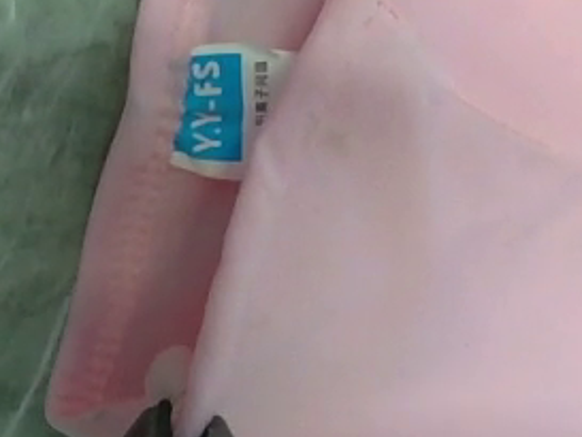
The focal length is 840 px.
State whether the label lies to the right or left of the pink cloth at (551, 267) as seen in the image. left
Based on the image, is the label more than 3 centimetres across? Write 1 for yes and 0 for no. 0
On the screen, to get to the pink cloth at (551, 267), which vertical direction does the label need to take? down
